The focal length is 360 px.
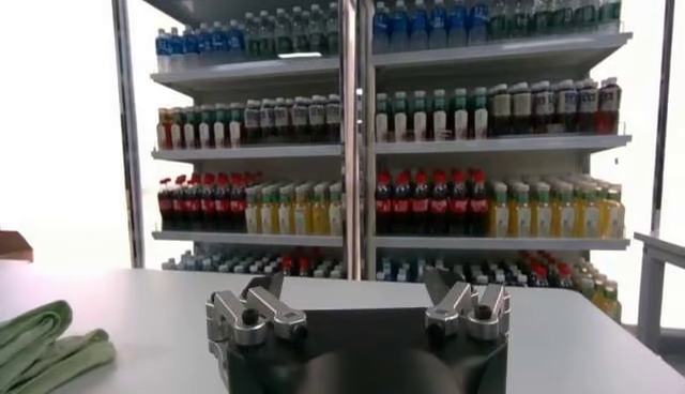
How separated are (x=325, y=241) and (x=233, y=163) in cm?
73.0

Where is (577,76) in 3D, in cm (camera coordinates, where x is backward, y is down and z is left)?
(-143.9, -51.0, -94.3)

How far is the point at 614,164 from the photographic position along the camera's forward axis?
4.507 ft

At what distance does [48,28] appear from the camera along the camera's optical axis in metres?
2.231

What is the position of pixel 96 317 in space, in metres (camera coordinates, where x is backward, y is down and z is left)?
(-0.532, 0.175, 0.378)

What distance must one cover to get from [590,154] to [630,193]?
23.6cm

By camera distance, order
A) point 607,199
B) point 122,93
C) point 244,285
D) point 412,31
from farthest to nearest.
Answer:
point 122,93 → point 412,31 → point 607,199 → point 244,285

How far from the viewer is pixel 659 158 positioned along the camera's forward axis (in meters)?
1.070

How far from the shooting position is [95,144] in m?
2.278

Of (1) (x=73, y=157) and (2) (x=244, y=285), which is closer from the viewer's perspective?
(2) (x=244, y=285)

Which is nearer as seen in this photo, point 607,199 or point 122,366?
point 122,366

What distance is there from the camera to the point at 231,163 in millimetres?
1797

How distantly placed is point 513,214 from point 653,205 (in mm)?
396

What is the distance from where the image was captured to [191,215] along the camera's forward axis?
4.999 ft

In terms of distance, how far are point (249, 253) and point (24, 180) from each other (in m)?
1.957

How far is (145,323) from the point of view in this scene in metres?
0.505

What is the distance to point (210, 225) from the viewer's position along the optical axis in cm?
151.5
